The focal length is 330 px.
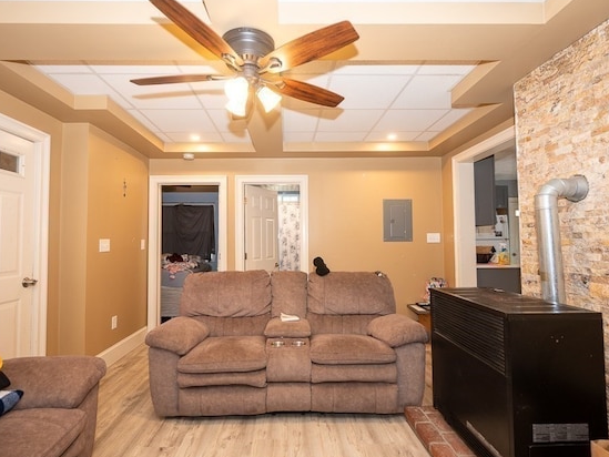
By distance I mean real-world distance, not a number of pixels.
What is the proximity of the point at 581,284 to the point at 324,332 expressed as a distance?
170 centimetres

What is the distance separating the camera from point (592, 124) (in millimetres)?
1878

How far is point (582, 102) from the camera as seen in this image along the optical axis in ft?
6.36

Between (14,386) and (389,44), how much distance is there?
253 centimetres

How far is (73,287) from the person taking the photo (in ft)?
9.54

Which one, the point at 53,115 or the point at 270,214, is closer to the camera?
the point at 53,115

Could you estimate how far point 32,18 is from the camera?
1.62 meters

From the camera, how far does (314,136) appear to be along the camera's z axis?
3.84 m

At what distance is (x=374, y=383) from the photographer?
7.36 feet

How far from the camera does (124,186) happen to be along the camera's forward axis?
3.61 m

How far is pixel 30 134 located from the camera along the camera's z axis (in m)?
2.59

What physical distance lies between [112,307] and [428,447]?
3.07 meters

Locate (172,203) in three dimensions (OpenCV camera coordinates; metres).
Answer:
(-2.44, -0.46, 6.04)

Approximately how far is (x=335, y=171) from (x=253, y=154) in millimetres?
1088

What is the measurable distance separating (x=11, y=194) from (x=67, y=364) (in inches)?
65.3

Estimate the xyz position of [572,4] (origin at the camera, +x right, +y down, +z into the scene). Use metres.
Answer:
(1.26, -1.06, 1.63)

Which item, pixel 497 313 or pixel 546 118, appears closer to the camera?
pixel 497 313

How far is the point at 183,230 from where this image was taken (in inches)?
229

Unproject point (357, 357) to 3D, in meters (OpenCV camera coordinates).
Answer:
(0.35, 0.85, 2.20)

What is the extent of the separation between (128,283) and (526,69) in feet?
13.4

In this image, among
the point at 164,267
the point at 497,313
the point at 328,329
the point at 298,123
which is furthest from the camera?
the point at 164,267

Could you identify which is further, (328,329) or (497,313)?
(328,329)

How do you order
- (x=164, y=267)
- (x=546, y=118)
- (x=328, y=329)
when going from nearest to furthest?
(x=546, y=118)
(x=328, y=329)
(x=164, y=267)
